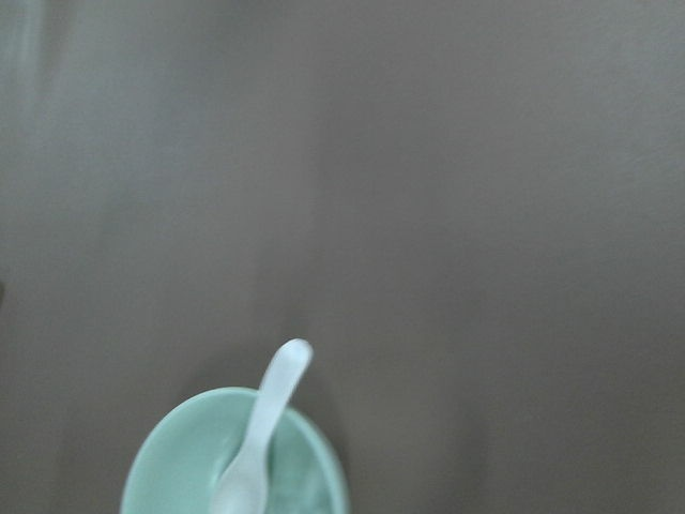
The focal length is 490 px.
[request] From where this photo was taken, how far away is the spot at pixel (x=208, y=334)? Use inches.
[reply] Approximately 14.0 in.
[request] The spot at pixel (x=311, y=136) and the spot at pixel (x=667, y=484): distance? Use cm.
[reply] That's roughly 29.9 cm.
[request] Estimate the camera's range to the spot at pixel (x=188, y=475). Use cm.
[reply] Maybe 30.6 cm.
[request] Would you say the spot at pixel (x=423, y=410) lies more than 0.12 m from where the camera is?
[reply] yes
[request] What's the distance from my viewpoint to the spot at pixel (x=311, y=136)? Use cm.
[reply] Roughly 36.7 cm.
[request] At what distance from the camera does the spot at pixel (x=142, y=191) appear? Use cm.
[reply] Roughly 41.6 cm.
